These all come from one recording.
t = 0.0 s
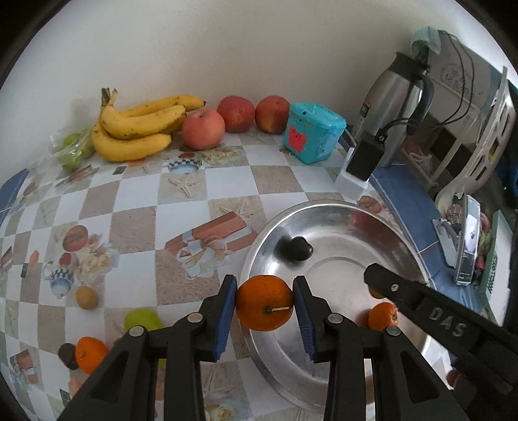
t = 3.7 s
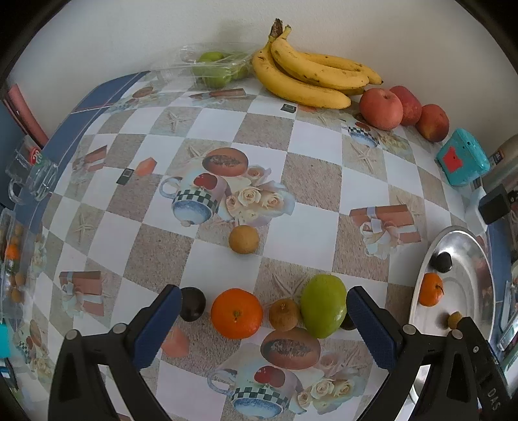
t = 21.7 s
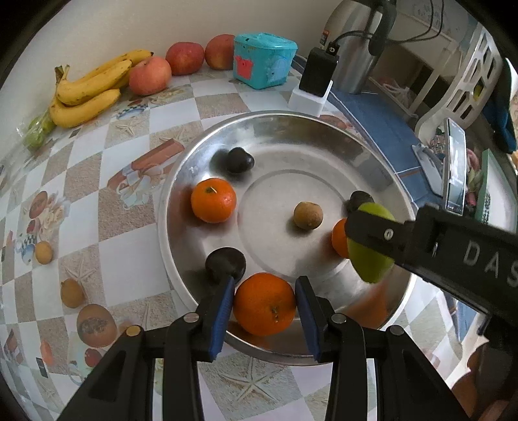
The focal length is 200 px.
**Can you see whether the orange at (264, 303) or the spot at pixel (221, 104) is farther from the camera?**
It would be the spot at pixel (221, 104).

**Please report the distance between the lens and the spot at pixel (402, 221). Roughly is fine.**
Around 17 cm.

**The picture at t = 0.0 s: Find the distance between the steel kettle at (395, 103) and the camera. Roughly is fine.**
About 28 cm from the camera.

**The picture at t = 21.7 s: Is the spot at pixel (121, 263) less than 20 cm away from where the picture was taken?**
yes

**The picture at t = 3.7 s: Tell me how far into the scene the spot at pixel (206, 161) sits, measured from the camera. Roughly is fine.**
Its depth is about 22 cm.

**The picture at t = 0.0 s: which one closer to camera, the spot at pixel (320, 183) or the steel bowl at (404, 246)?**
The steel bowl at (404, 246) is closest.

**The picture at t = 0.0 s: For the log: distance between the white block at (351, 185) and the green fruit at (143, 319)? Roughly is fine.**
The distance is about 31 cm.

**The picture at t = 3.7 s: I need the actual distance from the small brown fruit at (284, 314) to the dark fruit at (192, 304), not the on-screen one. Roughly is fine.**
Around 7 cm.

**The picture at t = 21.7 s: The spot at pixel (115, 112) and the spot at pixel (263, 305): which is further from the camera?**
It would be the spot at pixel (115, 112).

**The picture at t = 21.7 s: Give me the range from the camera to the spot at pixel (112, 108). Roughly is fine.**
Looks like 21 cm.

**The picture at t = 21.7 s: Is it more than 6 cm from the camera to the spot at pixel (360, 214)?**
yes

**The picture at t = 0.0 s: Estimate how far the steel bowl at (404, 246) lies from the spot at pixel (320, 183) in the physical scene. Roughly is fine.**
Straight line: 16 cm.

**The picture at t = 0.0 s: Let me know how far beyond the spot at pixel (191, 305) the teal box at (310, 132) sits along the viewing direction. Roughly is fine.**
Looks like 10 cm.

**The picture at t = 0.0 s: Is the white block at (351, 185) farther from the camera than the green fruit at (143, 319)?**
yes

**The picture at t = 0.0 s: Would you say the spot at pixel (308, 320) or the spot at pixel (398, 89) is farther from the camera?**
The spot at pixel (398, 89).

